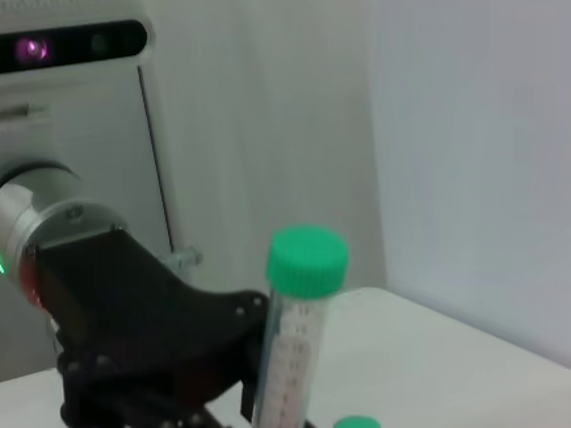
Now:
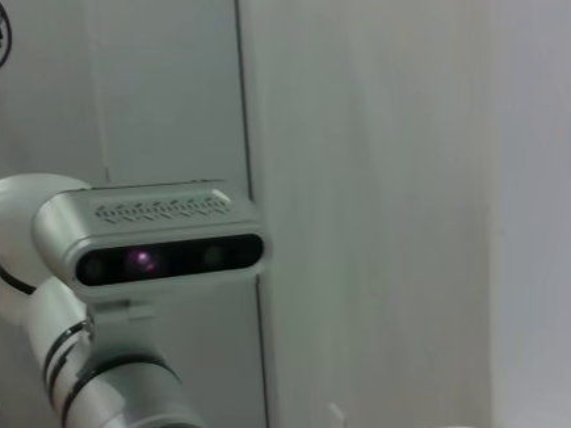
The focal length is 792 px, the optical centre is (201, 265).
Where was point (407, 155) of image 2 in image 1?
[293, 55]
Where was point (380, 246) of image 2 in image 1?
[277, 149]
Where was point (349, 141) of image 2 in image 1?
[238, 50]
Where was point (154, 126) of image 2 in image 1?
hidden
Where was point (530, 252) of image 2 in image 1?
[407, 113]
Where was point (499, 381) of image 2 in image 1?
[391, 241]
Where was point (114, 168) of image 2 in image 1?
hidden
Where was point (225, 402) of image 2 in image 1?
hidden
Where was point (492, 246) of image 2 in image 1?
[374, 114]
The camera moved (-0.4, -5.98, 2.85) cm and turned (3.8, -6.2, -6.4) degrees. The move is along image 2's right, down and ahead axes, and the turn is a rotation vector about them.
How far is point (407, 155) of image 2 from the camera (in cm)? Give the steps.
Same point in image 1: (293, 55)
Lens distortion: small
Corrected for the turn = (293, 55) rotated by (-3.8, 6.2, 6.4) degrees = (399, 123)
Parallax in y = 123 − 155 = -32 px
Pixels from centre = 123 − 265 = -142 px
Depth = (focal length × move down − pixels from centre × move ahead) / parallax = (792 × (-5.98) − (-142) × 2.85) / (-32) = (-4736.16 − (-404.7)) / (-32) = -4331.46 / (-32) = 135.4 cm
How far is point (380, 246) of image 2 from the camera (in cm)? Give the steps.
Same point in image 1: (277, 149)
Lens distortion: small
Corrected for the turn = (277, 149) rotated by (-3.8, 6.2, 6.4) degrees = (373, 215)
Parallax in y = 215 − 246 = -31 px
Pixels from centre = 215 − 265 = -50 px
Depth = (focal length × move down − pixels from centre × move ahead) / parallax = (792 × (-5.98) − (-50) × 2.85) / (-31) = (-4736.16 − (-142.5)) / (-31) = -4593.66 / (-31) = 148.2 cm
